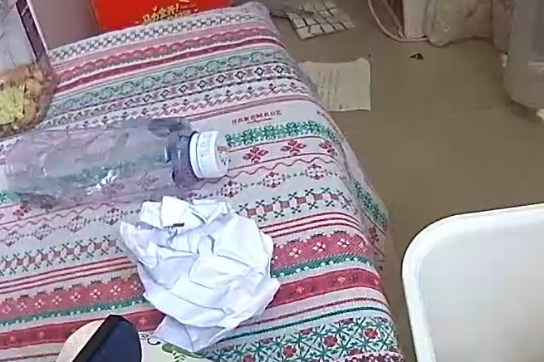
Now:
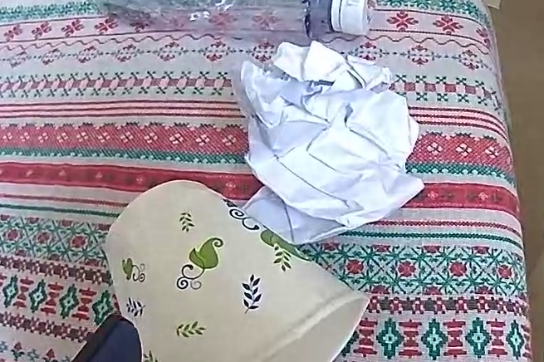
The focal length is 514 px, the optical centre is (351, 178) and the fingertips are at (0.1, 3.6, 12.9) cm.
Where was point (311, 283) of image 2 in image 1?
out of view
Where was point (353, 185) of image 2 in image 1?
[224, 296]
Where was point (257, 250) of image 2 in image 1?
[160, 358]
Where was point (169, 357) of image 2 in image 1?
out of view
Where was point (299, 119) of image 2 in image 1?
[170, 256]
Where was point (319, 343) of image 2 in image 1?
out of view
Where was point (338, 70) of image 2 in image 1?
[186, 214]
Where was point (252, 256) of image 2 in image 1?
out of view
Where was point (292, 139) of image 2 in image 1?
[172, 272]
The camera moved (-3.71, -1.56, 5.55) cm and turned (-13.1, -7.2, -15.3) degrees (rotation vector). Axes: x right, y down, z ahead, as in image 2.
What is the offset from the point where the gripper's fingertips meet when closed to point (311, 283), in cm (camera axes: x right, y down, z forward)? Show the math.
In image 1: out of view, so can't triangulate
Depth by eye ~ 16.2 cm
Right of the camera = (x - centre x) * depth / focal length = (311 - 351) * 16.2 / 514 = -1.3 cm
Down from the camera = (y - centre y) * depth / focal length = (283 - 178) * 16.2 / 514 = 3.3 cm
From the fingertips = (right, down, depth) - fingertips = (-1.3, 3.3, 16.2) - (0.1, 3.6, 12.9) = (-1.4, -0.3, 3.3) cm
Between the fingers? no
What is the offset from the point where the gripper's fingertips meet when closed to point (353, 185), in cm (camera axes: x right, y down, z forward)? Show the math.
In image 1: (224, 296)
Lens distortion: too large to triangulate
Depth by eye ~ 19.7 cm
Right of the camera = (x - centre x) * depth / focal length = (353 - 351) * 19.7 / 514 = 0.1 cm
Down from the camera = (y - centre y) * depth / focal length = (185 - 178) * 19.7 / 514 = 0.3 cm
From the fingertips = (right, down, depth) - fingertips = (0.1, 0.3, 19.7) - (0.1, 3.6, 12.9) = (0.0, -3.3, 6.8) cm
Between the fingers? no
